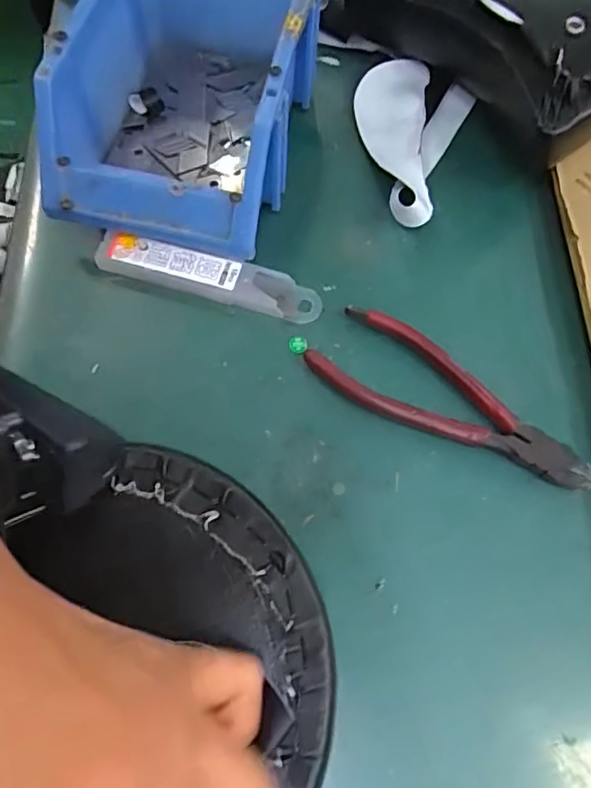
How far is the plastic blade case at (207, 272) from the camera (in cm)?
32.0
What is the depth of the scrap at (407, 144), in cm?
36.2
